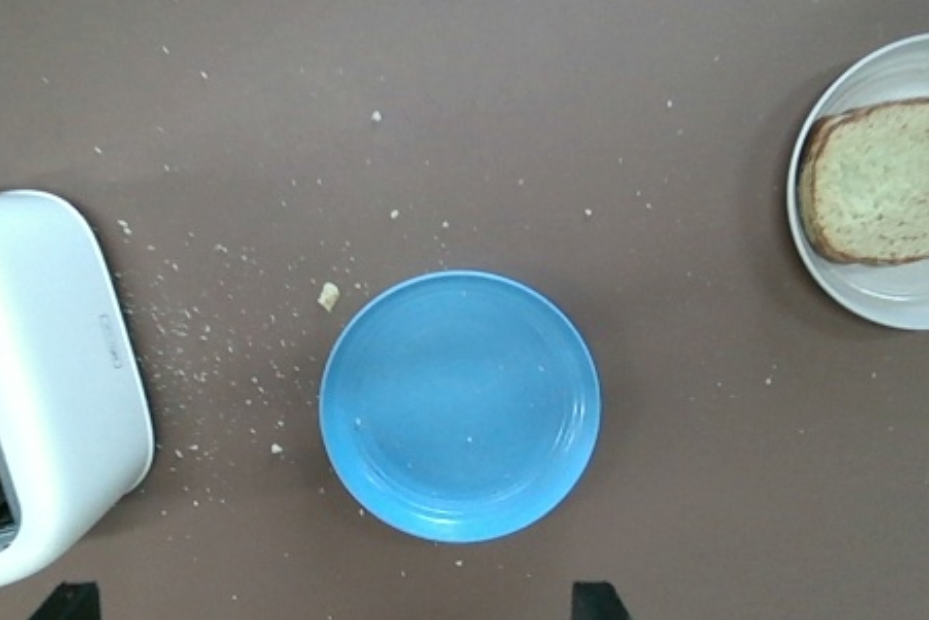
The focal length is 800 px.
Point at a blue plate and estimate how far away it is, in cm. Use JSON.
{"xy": [462, 396], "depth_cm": 57.7}
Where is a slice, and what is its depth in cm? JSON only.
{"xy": [907, 180], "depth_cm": 52.9}
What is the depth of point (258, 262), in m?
0.575
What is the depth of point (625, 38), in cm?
54.5
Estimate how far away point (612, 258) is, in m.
0.566
